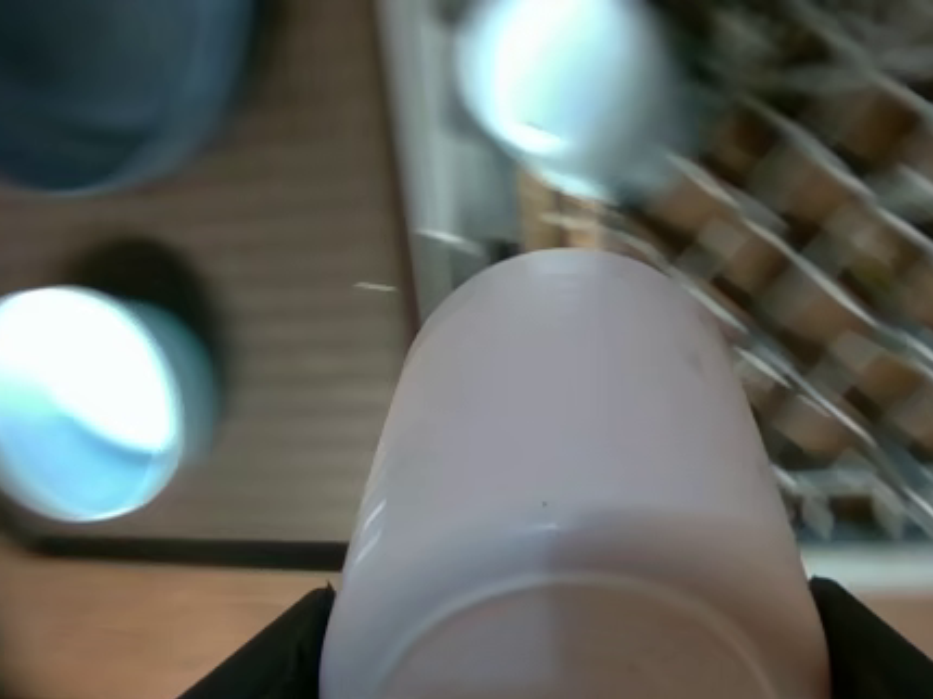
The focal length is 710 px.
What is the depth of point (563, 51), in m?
0.216
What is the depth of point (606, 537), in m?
0.068
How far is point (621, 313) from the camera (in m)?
0.107
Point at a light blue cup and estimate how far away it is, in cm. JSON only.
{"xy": [85, 387], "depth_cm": 40.3}
